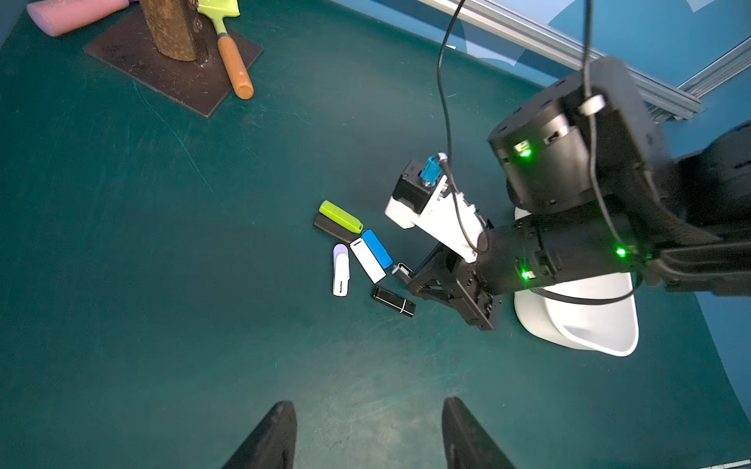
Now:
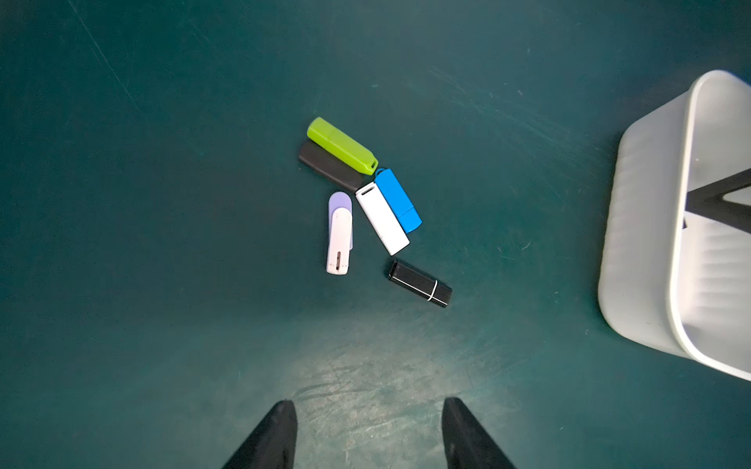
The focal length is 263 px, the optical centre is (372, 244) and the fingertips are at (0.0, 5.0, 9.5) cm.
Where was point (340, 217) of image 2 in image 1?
[341, 259]
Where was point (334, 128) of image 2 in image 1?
[335, 206]
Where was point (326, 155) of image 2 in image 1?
[331, 222]
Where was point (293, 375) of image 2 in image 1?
[311, 366]
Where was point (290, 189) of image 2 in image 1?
[308, 243]
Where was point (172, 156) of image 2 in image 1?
[235, 224]
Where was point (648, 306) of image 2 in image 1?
[545, 316]
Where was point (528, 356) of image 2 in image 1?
[472, 351]
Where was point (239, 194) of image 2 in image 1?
[276, 246]
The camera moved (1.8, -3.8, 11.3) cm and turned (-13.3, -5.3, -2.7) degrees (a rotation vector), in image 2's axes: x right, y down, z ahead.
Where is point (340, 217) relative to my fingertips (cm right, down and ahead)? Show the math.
In image 1: (341, 259)
Lens distortion: small
Without the rotation = (341, 259) rotated by (13.3, 5.3, 2.7) degrees = (366, 197)
Shift in x = 366 − 340 = 26 px
Pixels from centre = 366 − 372 = -6 px
Depth = (focal length × move right − pixels from centre × move ahead) / shift = (263 × 1.8 − (-6) × 11.3) / 26 = (473.4 − (-67.8)) / 26 = 541.2 / 26 = 20.8 cm
Right of the camera = (x − centre x) × depth / focal length = (340 − 372) × 20.8 / 263 = -2.5 cm
Down from the camera = (y − centre y) × depth / focal length = (217 − 244) × 20.8 / 263 = -2.1 cm
Offset = (right, down, depth) − fingertips = (-2.5, -2.1, 20.8) − (0.0, 5.0, 9.5) = (-2.5, -7.1, 11.3) cm
Between the fingers? no
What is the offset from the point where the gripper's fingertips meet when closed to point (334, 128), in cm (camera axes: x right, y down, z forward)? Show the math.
In image 1: (335, 206)
Lens distortion: small
Without the rotation = (335, 206) rotated by (13.3, 5.3, 2.7) degrees = (362, 140)
Shift in x = 362 − 334 = 28 px
Pixels from centre = 362 − 372 = -10 px
Depth = (focal length × move right − pixels from centre × move ahead) / shift = (263 × 1.8 − (-10) × 11.3) / 28 = (473.4 − (-113)) / 28 = 586.4 / 28 = 20.9 cm
Right of the camera ≈ -3.0 cm
Down from the camera ≈ -8.7 cm
Offset = (right, down, depth) − fingertips = (-3.0, -8.7, 20.9) − (0.0, 5.0, 9.5) = (-3.0, -13.7, 11.4) cm
Between the fingers? no
